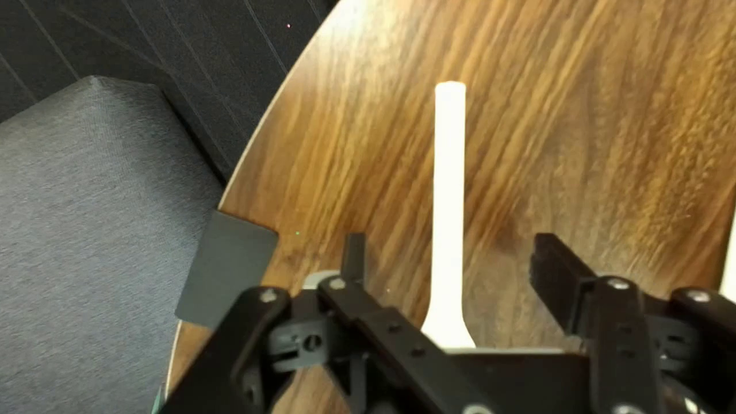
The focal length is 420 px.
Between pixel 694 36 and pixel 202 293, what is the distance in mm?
215

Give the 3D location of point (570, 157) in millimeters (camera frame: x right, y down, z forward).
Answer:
(79, -20, 168)

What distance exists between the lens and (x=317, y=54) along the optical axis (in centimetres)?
15.0

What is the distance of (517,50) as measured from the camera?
15.5cm

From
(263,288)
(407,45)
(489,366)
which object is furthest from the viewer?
(407,45)

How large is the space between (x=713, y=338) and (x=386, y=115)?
0.383ft

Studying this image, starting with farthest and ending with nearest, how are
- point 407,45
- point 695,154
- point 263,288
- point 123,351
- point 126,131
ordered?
point 123,351, point 126,131, point 695,154, point 407,45, point 263,288

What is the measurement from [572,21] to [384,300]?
0.129 meters

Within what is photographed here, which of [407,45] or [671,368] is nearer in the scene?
[671,368]

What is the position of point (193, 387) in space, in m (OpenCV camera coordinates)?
(-0.035, 0.035, 0.083)

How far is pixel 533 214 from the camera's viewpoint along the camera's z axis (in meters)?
0.174

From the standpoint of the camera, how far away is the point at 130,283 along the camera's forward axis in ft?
2.639

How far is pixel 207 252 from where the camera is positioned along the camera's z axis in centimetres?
16.6

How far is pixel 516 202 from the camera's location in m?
0.172

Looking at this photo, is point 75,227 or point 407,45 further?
point 75,227

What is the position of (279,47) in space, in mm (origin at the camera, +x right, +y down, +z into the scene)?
(-229, -402, 1053)

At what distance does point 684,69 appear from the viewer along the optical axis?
6.38 inches

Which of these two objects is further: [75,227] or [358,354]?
[75,227]

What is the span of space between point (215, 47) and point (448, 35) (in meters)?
1.039

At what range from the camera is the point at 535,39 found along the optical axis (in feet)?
0.507

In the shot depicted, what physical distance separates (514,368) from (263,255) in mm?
108

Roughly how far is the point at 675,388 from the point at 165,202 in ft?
2.720

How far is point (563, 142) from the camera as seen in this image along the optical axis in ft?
0.545
